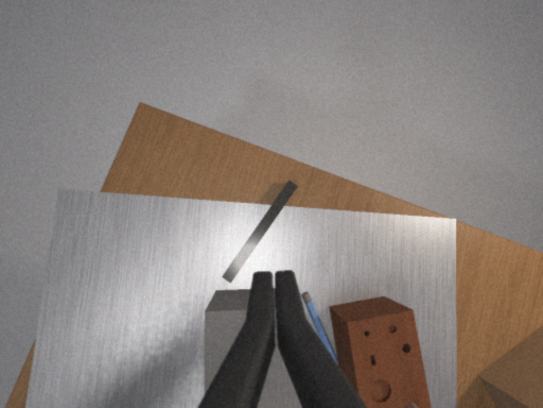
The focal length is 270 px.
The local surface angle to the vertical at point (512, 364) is 0 degrees.
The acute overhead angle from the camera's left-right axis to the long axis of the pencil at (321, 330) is 67 degrees.
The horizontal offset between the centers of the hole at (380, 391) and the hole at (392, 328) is 5 cm.
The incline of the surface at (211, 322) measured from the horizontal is 0 degrees.
